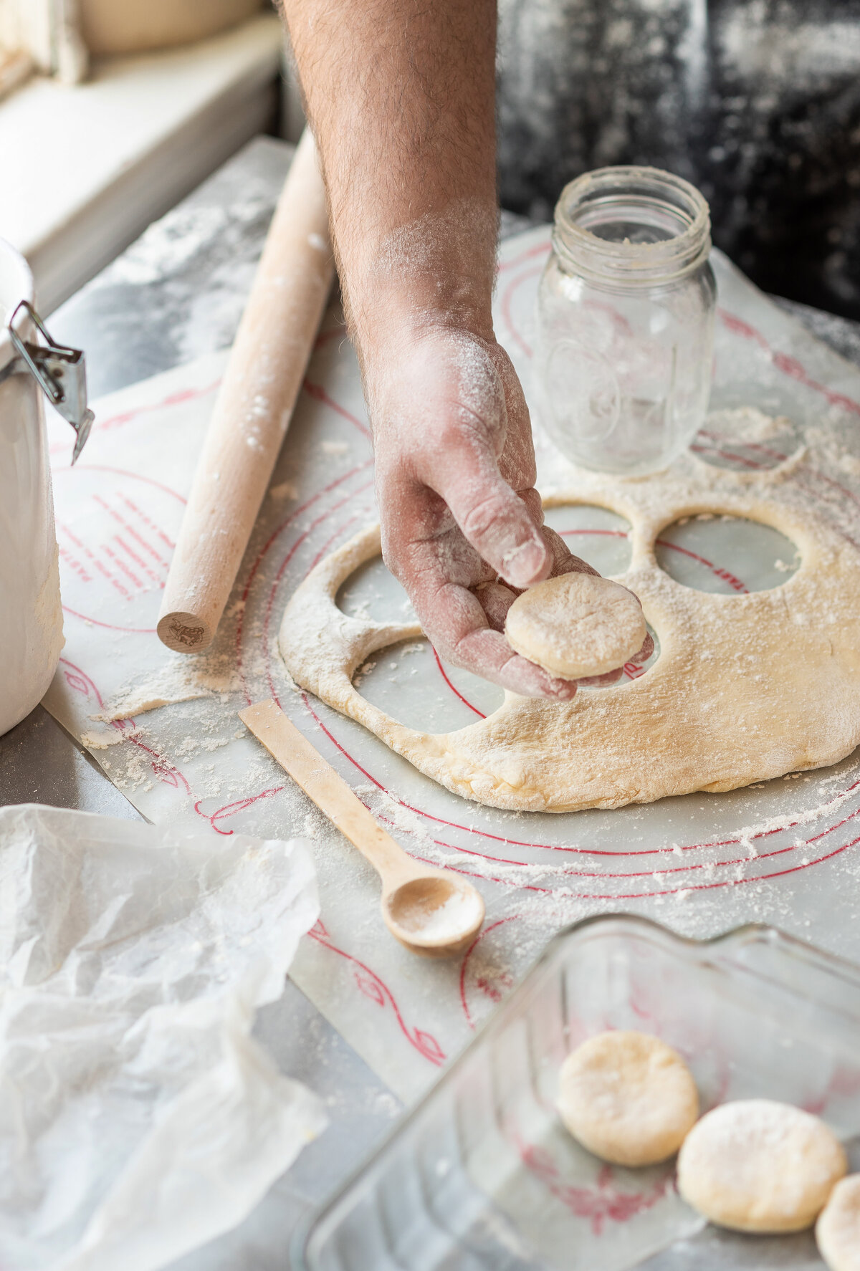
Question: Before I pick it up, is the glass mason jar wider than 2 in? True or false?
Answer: true

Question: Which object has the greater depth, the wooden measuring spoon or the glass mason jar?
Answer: glass mason jar

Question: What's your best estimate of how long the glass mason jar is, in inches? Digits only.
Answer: 5.8

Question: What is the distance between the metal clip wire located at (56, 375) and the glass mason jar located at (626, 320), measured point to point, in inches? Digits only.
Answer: 12.1

